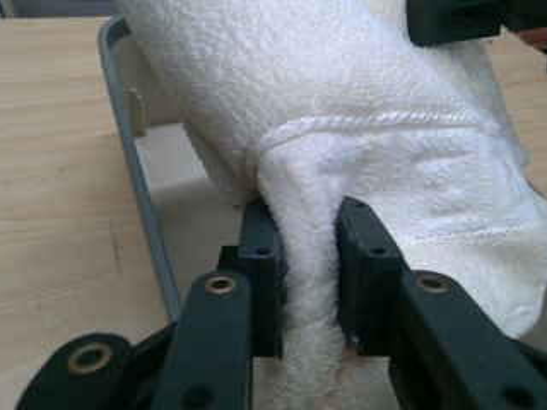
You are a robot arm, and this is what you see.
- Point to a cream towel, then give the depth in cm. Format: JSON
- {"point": [383, 128], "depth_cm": 12}
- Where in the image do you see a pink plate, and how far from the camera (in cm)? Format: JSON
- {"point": null, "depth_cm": null}
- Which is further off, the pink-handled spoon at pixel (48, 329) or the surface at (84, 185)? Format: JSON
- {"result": null}
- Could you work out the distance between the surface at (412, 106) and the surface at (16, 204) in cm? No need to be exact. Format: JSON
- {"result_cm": 23}
